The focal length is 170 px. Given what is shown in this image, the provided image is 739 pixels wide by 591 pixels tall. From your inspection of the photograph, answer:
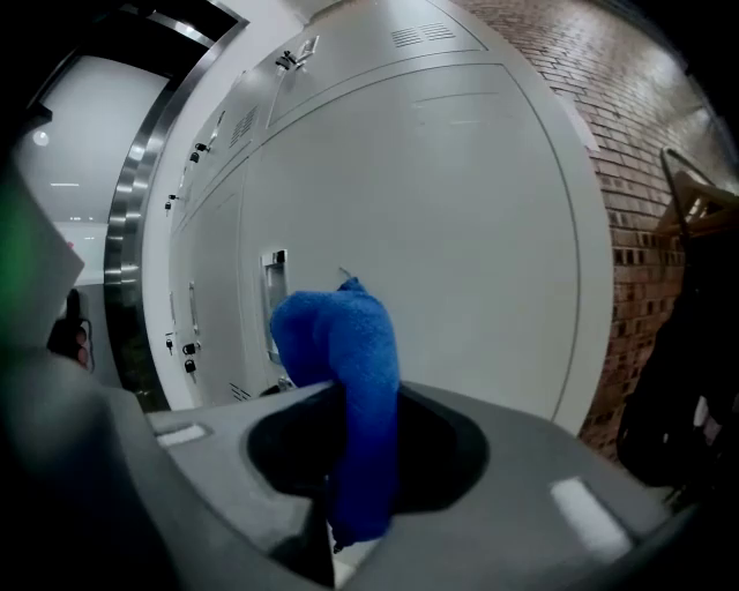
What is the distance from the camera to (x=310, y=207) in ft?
0.436

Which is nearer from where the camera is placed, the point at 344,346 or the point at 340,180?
the point at 344,346

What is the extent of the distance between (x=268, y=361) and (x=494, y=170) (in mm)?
257

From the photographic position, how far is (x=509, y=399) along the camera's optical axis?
0.284 feet

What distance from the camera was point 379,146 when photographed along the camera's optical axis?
0.106m

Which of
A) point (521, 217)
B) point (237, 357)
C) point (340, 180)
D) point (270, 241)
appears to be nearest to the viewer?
point (521, 217)

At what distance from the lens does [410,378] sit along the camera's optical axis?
0.367ft

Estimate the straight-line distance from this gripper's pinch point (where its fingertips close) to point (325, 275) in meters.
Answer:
0.077

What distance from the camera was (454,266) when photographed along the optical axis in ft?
0.317

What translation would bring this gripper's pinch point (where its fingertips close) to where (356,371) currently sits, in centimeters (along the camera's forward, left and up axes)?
(-1.8, 0.1, 1.1)

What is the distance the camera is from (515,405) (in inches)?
3.34

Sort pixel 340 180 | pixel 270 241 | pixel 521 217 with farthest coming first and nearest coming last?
pixel 270 241 → pixel 340 180 → pixel 521 217

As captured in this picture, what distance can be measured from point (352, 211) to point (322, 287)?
62 millimetres

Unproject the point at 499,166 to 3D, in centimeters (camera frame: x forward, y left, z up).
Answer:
(7.9, -7.9, 7.9)

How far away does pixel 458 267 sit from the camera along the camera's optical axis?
3.76 inches

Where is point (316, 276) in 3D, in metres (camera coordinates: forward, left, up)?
(0.134, 0.043, 0.014)

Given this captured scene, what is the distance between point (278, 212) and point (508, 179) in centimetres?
18.6

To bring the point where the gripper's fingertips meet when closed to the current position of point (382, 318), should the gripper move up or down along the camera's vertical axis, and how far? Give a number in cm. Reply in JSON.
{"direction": "up", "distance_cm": 3.9}

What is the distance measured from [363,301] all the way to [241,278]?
167 mm

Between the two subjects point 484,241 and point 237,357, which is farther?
point 237,357

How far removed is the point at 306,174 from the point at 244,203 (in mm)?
106

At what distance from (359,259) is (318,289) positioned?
0.140 ft

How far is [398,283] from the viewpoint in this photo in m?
0.110

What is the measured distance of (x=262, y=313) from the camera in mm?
165

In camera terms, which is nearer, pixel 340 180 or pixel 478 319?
pixel 478 319

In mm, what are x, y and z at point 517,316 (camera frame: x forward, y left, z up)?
(84, -86, -13)

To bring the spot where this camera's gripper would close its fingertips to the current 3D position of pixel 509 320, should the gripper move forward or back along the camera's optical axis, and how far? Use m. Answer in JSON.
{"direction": "back", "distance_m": 0.020}
